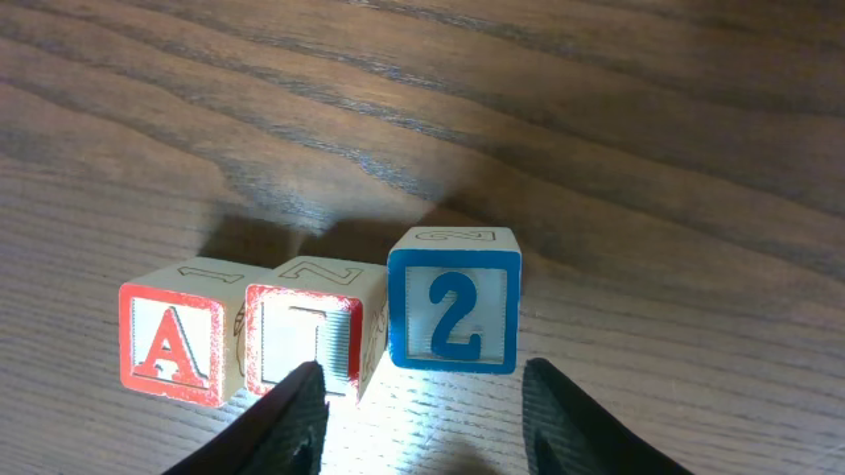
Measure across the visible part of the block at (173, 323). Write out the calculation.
Real span ≈ 3.2 cm
Edge pixels: (119, 312), (241, 338)
Span in pixels = √((241 − 119)² + (338 − 312)²) = 125 px
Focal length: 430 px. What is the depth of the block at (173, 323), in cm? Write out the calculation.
Depth = focal length × real span ÷ span in pixels = 430 × 3.2 ÷ 125 = 11.0 cm
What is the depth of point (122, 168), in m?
0.135
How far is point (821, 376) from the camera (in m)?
0.117
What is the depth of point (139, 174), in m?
0.135
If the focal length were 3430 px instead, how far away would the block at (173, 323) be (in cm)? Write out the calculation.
Depth = focal length × real span ÷ span in pixels = 3430 × 3.2 ÷ 125 = 87.8 cm
